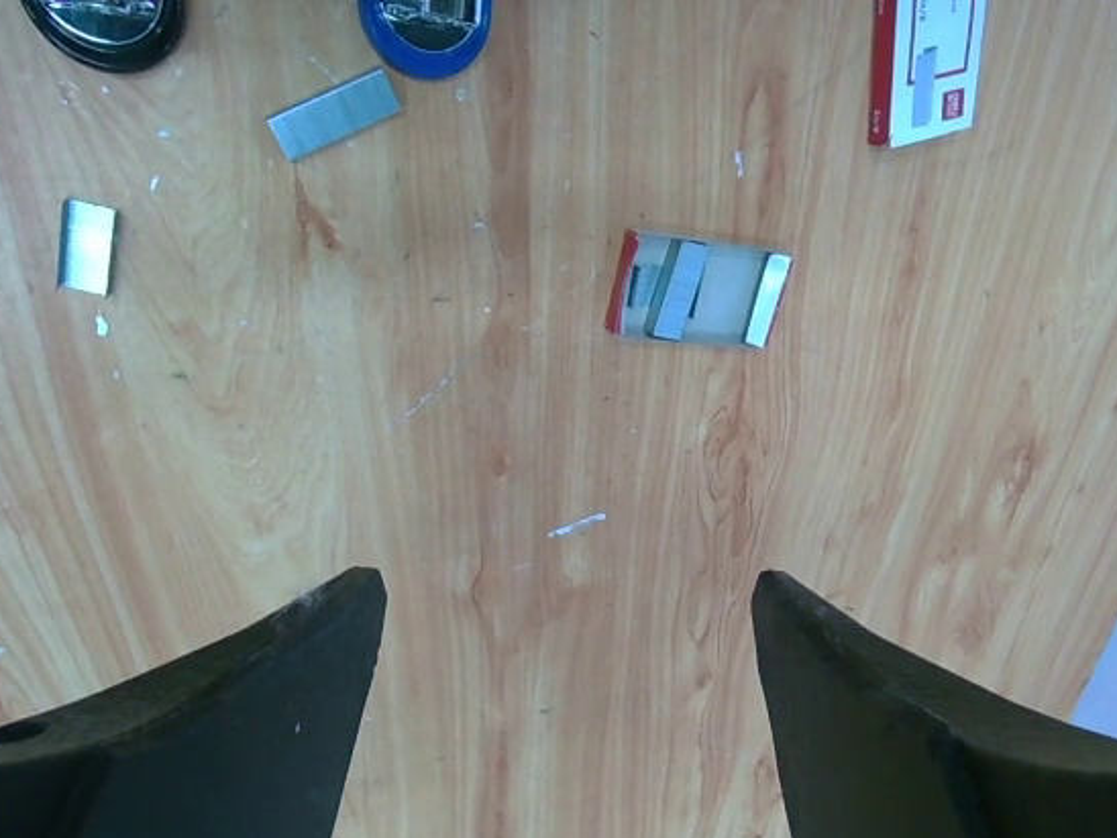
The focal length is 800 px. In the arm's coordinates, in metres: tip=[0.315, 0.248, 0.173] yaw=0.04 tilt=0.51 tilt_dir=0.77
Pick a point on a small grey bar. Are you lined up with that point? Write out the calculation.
Small grey bar: pixel (345, 111)
Going straight down, the gripper lands at: (405, 326)
Error right in the image ≈ -0.011 m
Error up in the image ≈ 0.070 m
Image right, in the arm's axes = (cos(yaw), sin(yaw)) = (cos(0.04), sin(0.04)) = (0.999, 0.040)
Image up, in the arm's axes = (-sin(yaw), cos(yaw)) = (-0.040, 0.999)
Move = error right × image right + error up × image up = -0.011 × (0.999, 0.040) + 0.070 × (-0.040, 0.999) = (-0.014, 0.069) m
New position = tip + move = (0.315, 0.248) + (-0.014, 0.069) = (0.301, 0.317) m
Length of the move = √((-0.014)² + 0.069²) = 0.070 m
Lined up (within 0.02 m)? 0.070 ≥ 0.02, so no
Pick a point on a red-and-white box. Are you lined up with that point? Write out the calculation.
Red-and-white box: pixel (924, 39)
Going straight down, the gripper lands at: (405, 326)
Error right in the image ≈ 0.189 m
Error up in the image ≈ 0.088 m
Image right, in the arm's axes = (cos(yaw), sin(yaw)) = (cos(0.04), sin(0.04)) = (0.999, 0.040)
Image up, in the arm's axes = (-sin(yaw), cos(yaw)) = (-0.040, 0.999)
Move = error right × image right + error up × image up = 0.189 × (0.999, 0.040) + 0.088 × (-0.040, 0.999) = (0.185, 0.095) m
New position = tip + move = (0.315, 0.248) + (0.185, 0.095) = (0.500, 0.343) m
Length of the move = √(0.185² + 0.095²) = 0.208 m
Lined up (within 0.02 m)? 0.208 ≥ 0.02, so no
